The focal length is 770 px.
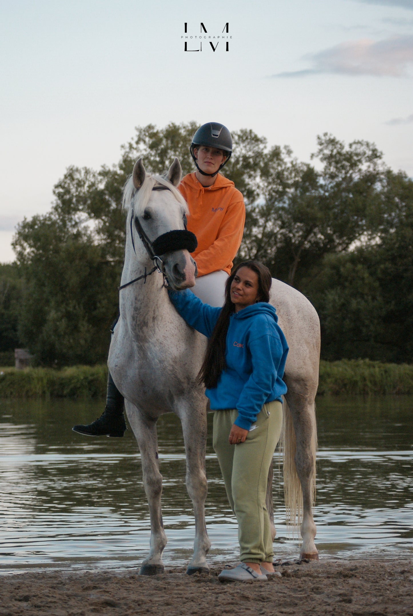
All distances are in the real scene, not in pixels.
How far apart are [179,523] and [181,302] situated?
2614mm

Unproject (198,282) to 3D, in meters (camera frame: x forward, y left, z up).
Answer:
(5.36, 0.05, 0.18)

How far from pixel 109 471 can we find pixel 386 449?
4442 mm

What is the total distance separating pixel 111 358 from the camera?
5105mm

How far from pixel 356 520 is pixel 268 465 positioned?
2784mm

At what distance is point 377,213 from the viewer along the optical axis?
4375 centimetres

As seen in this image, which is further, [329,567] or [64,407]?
[64,407]

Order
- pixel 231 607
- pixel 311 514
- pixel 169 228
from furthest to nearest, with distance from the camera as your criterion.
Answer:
pixel 311 514 > pixel 169 228 > pixel 231 607

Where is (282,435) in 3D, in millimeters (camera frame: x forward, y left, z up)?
(6090, -607, -1014)

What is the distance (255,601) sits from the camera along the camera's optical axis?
3.85 meters

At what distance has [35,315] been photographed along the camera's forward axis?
40.2m

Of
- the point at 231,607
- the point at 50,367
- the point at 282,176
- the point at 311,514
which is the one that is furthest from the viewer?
the point at 282,176

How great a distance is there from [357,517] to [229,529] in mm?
1244

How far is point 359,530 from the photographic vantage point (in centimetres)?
638

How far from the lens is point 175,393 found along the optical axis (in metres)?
4.89

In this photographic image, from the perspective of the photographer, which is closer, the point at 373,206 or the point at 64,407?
the point at 64,407

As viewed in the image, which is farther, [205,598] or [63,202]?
[63,202]

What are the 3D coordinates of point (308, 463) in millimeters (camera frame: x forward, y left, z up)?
(5910, -790, -1200)

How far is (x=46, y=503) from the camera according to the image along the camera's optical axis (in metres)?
7.85

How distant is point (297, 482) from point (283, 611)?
245 cm

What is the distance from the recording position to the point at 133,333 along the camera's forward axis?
4.86 meters

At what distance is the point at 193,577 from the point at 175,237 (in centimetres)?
203

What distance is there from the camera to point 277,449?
544 inches
